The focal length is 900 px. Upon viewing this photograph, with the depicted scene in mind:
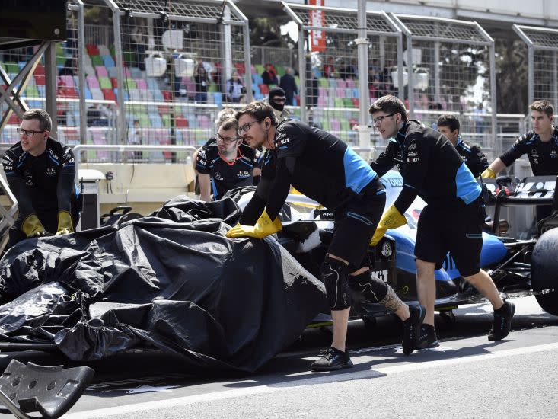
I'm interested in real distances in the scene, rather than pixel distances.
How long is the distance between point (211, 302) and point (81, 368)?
1.59 m

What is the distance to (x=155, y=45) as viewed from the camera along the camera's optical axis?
1365 cm

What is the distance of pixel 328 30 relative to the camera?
1484cm

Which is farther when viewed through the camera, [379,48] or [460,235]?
[379,48]

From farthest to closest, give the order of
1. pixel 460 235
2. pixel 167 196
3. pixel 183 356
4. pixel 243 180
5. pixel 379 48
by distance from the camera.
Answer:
pixel 379 48 → pixel 167 196 → pixel 243 180 → pixel 460 235 → pixel 183 356

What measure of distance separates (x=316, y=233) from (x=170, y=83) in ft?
25.8

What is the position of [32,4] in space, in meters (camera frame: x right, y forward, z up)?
(-2.69, 9.87, 2.24)

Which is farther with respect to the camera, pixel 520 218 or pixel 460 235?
pixel 520 218

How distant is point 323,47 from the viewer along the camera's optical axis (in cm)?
1489

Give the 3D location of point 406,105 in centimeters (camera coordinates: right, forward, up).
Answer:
(223, 1582, 183)

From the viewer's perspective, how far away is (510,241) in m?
8.77

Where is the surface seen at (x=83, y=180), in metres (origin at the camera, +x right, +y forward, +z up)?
(-2.23, 10.32, 0.33)

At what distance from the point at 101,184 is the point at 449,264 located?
6.39 m

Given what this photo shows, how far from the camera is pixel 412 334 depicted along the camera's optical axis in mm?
6700

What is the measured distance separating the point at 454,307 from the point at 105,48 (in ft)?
30.3

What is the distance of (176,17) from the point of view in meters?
13.6

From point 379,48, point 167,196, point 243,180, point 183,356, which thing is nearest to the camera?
point 183,356

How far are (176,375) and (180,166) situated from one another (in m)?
7.50

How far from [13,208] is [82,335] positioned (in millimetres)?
4541

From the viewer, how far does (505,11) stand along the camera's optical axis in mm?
22920

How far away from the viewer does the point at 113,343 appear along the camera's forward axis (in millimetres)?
5488

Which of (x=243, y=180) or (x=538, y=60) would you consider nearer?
(x=243, y=180)

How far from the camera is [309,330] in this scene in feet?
27.3
